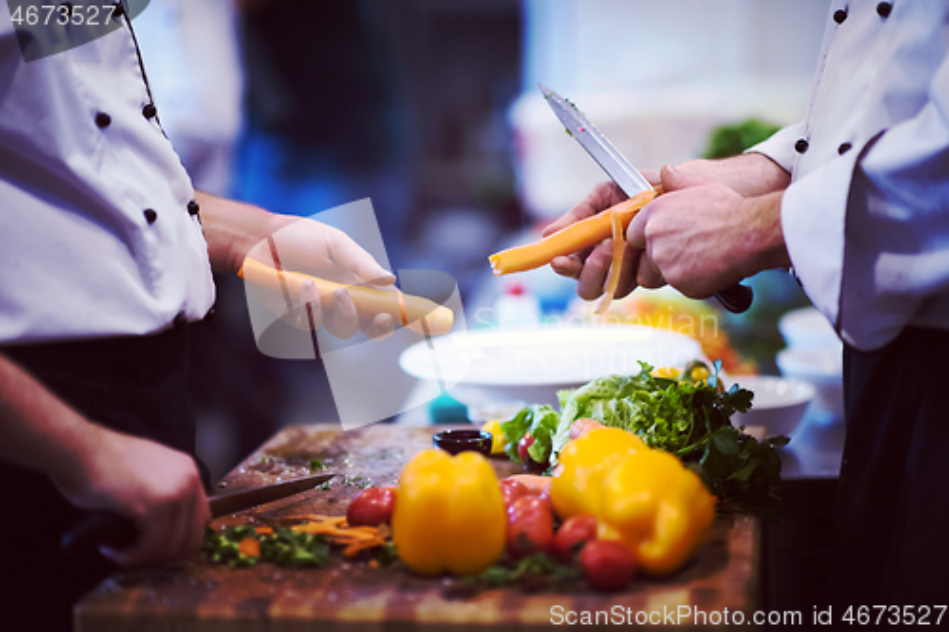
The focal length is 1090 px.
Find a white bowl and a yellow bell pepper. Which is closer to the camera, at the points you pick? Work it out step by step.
White bowl: at (543, 359), depth ~ 126.3 cm
Yellow bell pepper: at (636, 500), depth ~ 74.6 cm
Depths: 74.6 < 126.3
Closer: yellow bell pepper
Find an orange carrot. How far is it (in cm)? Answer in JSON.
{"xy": [359, 295], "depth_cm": 95.8}
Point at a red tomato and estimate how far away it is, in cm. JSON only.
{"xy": [608, 564], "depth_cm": 72.1}
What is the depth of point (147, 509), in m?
0.732
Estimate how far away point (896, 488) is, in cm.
83.2
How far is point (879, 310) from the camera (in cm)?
77.4
